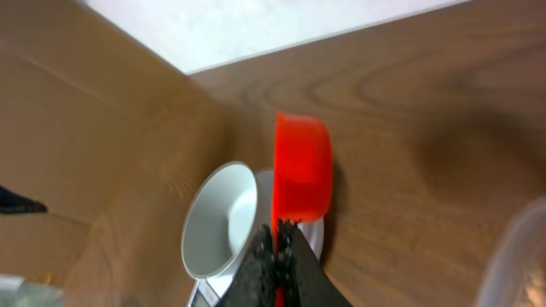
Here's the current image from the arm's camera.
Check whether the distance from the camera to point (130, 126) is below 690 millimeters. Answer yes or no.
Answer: no
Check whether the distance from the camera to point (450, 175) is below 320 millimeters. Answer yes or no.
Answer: yes
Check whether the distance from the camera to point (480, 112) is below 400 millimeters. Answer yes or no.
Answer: yes
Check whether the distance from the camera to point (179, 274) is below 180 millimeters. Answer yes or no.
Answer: no
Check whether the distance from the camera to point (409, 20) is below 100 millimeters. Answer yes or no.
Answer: no
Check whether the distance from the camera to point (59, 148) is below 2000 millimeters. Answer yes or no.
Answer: yes
